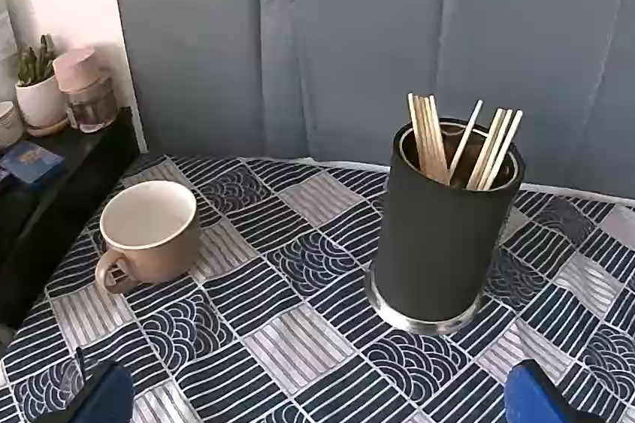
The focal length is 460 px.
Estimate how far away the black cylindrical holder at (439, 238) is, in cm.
37.5
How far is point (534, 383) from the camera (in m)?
0.093
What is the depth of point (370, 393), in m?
0.371
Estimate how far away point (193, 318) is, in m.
0.422
